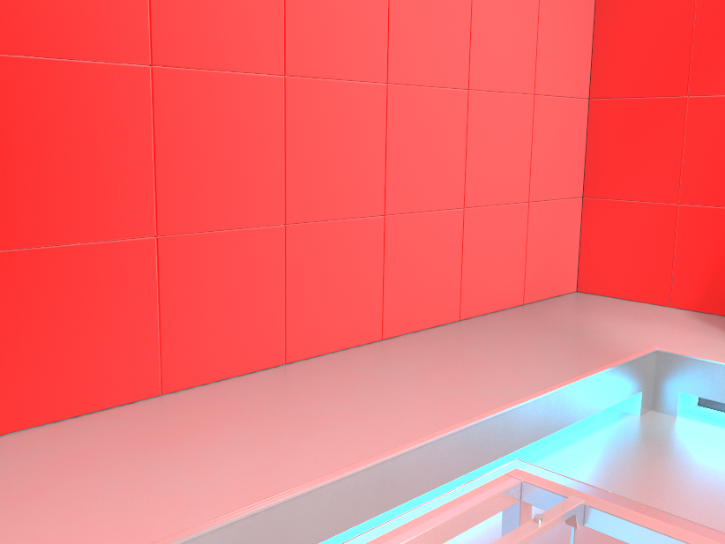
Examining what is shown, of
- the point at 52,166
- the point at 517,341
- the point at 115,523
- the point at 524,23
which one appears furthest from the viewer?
the point at 524,23

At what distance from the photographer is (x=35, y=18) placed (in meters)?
2.01

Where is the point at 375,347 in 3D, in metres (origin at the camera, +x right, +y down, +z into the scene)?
(0.05, 0.29, 3.02)

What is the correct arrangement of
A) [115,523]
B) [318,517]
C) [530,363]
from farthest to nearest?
[530,363] > [318,517] > [115,523]

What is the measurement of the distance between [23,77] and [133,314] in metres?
0.73

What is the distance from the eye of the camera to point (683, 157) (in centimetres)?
370

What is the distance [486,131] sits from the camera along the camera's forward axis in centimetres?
343

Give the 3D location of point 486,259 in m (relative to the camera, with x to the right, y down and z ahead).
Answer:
(0.56, -0.06, 3.56)

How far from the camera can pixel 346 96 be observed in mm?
2814

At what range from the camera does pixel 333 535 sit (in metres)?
1.89

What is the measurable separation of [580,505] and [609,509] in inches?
1.1

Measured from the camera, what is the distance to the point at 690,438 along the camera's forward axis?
283 cm

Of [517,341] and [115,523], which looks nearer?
[115,523]

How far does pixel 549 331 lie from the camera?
10.9 ft

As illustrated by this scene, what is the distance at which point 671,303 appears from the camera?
3.82 meters

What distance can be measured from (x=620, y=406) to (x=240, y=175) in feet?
5.70

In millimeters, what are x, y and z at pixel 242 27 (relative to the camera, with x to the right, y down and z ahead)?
(-380, -770, 2459)

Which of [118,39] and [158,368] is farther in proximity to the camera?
[158,368]

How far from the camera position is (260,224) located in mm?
2616

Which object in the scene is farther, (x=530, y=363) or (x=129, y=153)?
(x=530, y=363)

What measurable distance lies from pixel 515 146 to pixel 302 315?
142 cm

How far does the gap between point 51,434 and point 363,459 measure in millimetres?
857

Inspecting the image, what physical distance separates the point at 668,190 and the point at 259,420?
247 centimetres
